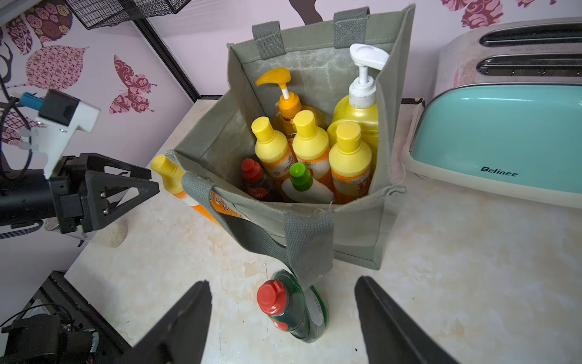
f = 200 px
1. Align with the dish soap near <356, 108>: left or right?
Right
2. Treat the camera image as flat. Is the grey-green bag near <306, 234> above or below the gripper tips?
Above
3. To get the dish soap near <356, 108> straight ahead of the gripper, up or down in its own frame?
Up
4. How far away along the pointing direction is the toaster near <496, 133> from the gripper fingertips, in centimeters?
22.7 cm
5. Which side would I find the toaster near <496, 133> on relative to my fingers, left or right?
Right
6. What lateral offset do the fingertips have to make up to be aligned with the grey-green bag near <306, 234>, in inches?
0.6 in right
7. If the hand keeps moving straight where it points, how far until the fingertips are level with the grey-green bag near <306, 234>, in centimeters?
5.0 cm
